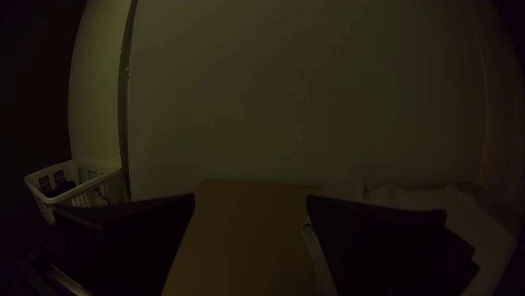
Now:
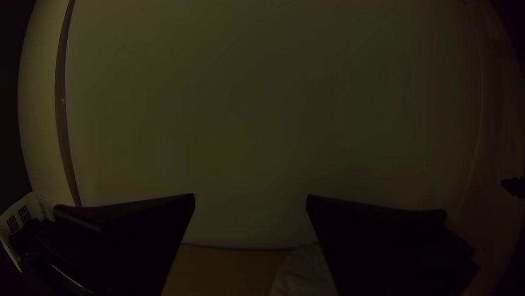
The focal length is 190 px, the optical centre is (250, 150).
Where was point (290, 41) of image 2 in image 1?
[309, 14]
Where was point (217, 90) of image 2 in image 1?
[262, 44]
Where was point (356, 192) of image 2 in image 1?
[375, 129]
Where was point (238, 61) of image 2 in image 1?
[275, 26]
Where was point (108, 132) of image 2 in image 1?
[173, 77]
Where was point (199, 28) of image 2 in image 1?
[248, 7]
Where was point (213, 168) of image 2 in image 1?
[259, 99]
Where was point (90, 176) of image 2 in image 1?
[146, 118]
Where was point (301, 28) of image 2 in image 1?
[315, 6]
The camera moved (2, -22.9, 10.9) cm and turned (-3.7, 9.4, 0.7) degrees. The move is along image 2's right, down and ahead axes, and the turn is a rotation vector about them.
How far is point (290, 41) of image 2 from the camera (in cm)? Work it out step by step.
In image 1: (309, 14)
Lens distortion: too large to triangulate
Estimated depth ≈ 35.2 cm
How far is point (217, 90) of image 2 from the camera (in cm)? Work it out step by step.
In image 1: (262, 44)
Lens distortion: too large to triangulate
Estimated depth ≈ 37.8 cm
